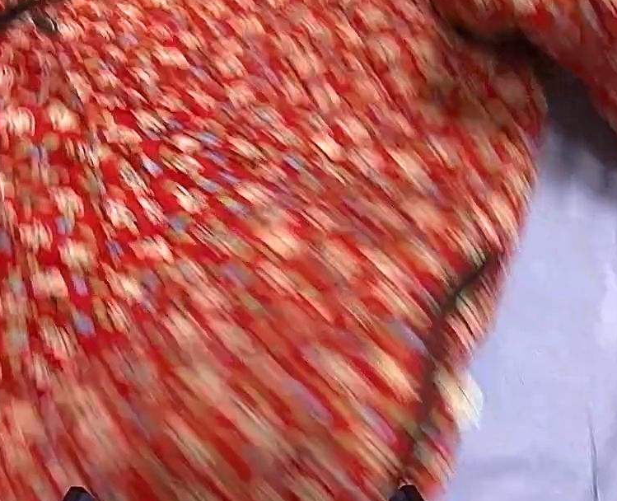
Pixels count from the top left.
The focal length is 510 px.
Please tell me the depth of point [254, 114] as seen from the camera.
around 22.3 cm
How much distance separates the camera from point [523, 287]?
around 24.6 cm
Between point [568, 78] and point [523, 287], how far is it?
around 14.1 cm
